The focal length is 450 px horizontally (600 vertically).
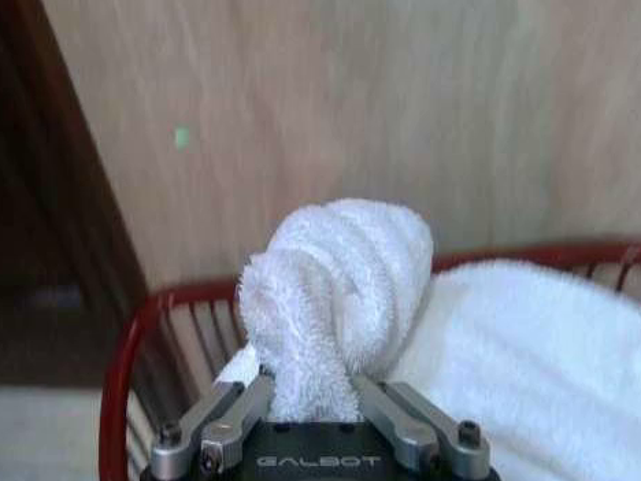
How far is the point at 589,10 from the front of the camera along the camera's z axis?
0.866 ft

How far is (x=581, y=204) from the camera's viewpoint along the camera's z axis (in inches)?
13.13

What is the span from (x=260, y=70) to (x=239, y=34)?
23 millimetres

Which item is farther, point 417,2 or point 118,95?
point 118,95

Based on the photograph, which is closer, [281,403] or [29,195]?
[281,403]

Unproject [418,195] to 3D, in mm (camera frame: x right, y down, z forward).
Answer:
(73, -26, 338)

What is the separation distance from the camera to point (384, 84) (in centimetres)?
29.5

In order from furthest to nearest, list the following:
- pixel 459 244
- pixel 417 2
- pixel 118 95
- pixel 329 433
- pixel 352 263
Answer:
pixel 459 244 → pixel 118 95 → pixel 417 2 → pixel 352 263 → pixel 329 433

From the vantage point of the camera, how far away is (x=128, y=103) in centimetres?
31.5

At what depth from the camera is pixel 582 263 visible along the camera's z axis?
335 mm

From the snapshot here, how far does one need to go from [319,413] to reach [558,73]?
22.7cm

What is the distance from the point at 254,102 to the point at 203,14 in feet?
0.182

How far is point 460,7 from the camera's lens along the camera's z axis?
0.875ft

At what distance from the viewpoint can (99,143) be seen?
33.5cm

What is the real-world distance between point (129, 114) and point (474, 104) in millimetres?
247

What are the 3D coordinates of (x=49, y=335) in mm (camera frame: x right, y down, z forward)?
(-427, 112, 658)

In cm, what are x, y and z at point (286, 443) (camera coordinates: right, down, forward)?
(-1.1, 4.9, 14.1)

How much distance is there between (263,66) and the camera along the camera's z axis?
0.294 m

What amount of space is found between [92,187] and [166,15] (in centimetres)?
14.3

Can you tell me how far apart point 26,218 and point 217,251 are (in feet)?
1.058

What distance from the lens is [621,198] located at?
12.94 inches

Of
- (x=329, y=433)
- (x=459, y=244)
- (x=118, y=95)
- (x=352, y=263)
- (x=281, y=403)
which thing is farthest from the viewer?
(x=459, y=244)

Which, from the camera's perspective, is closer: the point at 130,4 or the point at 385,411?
the point at 385,411
